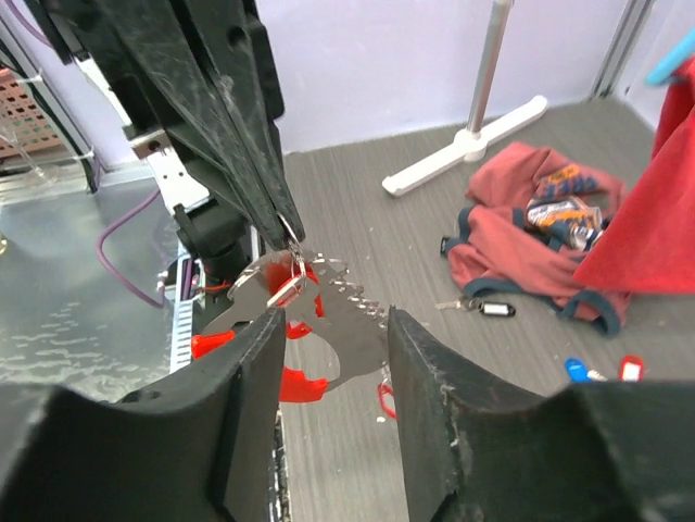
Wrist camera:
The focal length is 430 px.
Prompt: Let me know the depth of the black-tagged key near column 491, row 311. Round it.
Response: 56 cm

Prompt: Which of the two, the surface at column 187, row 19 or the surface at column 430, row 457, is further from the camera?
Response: the surface at column 187, row 19

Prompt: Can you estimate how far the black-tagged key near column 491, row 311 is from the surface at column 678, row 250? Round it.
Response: 22 cm

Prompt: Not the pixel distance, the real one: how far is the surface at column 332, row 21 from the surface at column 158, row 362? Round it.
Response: 58 cm

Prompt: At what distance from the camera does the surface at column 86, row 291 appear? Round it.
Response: 64 cm

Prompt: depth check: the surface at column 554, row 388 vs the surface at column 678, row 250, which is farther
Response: the surface at column 554, row 388

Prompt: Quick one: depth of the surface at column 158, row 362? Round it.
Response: 56 cm

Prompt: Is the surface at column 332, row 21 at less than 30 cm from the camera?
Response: no

